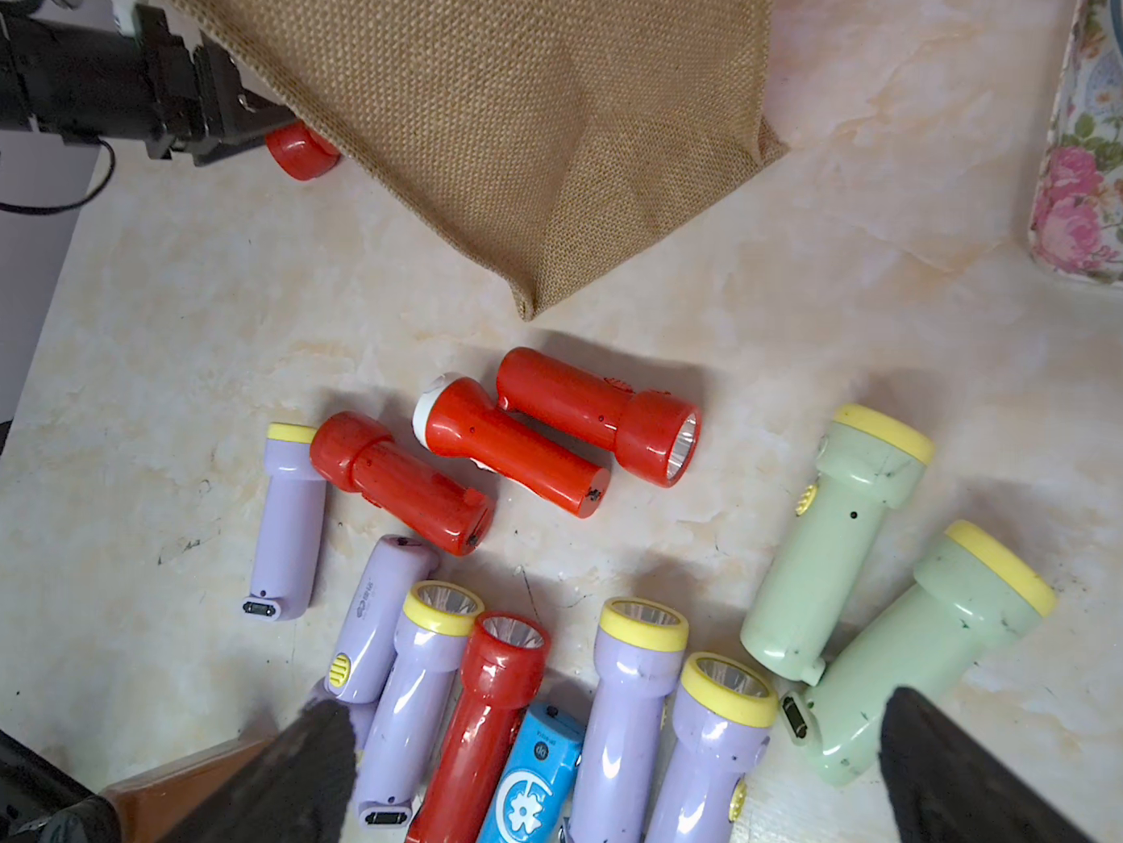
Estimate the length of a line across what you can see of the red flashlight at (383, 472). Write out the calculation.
True size ≈ 12.5 cm
Edge pixels: (319, 429), (481, 538)
Size in the image = √((481 - 319)² + (538 - 429)²) = 195 px
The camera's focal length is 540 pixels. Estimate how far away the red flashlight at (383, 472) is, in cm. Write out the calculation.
Distance = focal length · true size / size in the image = 540 · 12.5 / 195 = 34.6 cm
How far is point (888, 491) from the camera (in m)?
0.24
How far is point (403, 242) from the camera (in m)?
0.41
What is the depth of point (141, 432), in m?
0.47
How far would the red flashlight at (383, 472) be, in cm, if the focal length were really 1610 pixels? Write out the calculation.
Distance = focal length · true size / size in the image = 1610 · 12.5 / 195 = 103.2 cm
